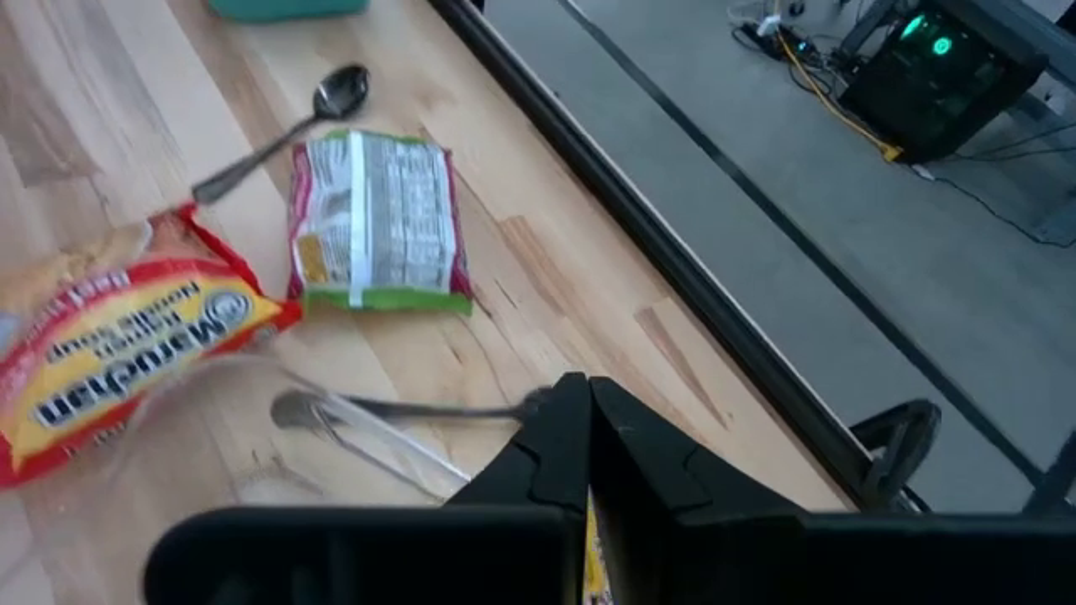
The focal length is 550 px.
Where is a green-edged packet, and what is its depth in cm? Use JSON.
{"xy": [374, 222], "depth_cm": 33.4}
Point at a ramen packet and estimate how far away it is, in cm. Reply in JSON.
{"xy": [116, 363], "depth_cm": 25.6}
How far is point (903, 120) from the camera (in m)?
2.275
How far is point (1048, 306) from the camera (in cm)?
206.6
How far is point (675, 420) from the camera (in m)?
0.373
